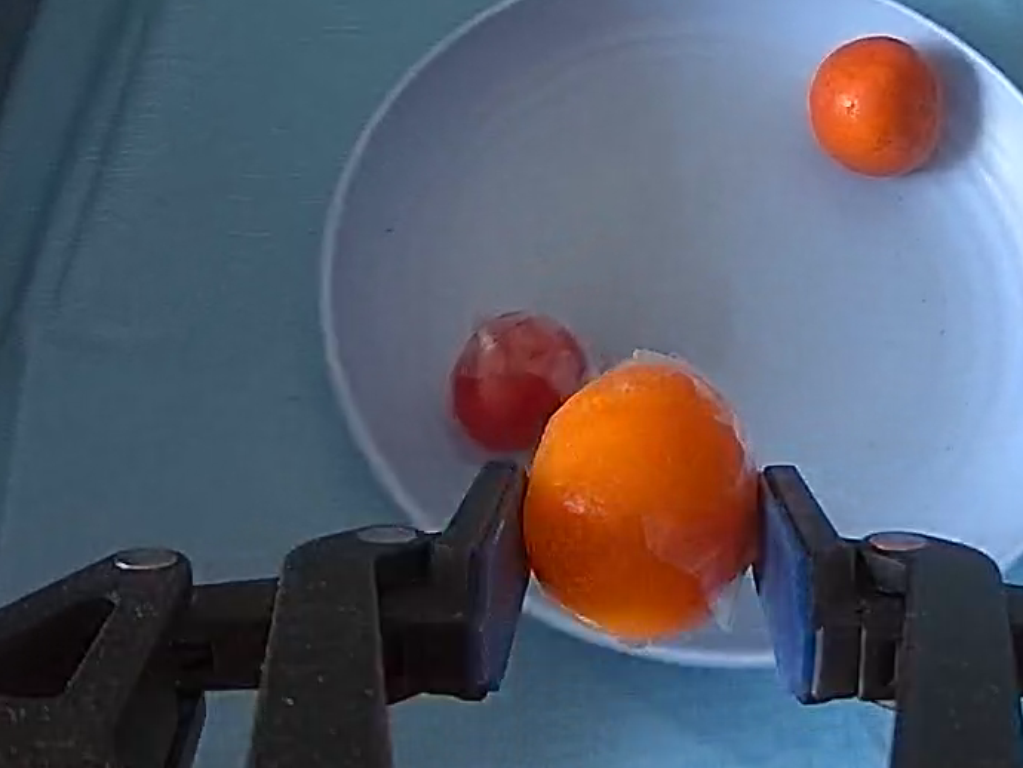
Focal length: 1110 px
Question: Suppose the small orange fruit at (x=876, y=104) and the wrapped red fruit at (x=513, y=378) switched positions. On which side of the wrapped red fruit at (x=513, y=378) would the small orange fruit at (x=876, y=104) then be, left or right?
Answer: left

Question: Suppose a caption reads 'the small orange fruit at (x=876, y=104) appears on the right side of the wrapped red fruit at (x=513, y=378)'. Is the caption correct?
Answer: yes

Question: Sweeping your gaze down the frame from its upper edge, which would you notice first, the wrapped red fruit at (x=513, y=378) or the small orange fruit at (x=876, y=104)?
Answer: the small orange fruit

